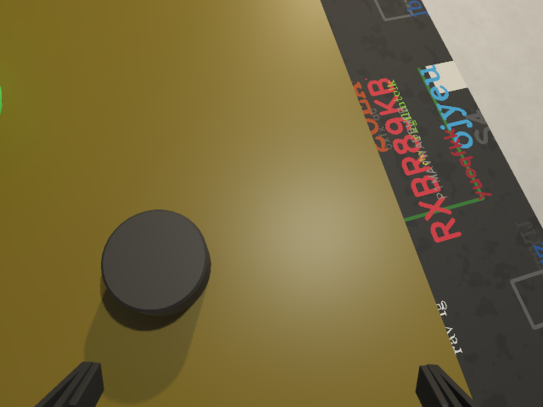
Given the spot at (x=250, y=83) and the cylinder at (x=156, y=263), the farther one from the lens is the spot at (x=250, y=83).
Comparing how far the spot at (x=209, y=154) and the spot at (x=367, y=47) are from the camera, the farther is the spot at (x=367, y=47).
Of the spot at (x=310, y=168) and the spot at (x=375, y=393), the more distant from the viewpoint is the spot at (x=310, y=168).
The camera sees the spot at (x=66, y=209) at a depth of 186mm.
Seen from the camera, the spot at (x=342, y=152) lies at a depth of 209mm.
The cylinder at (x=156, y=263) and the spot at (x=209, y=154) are 68mm apart.
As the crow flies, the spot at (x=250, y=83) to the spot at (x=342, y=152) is 65mm.
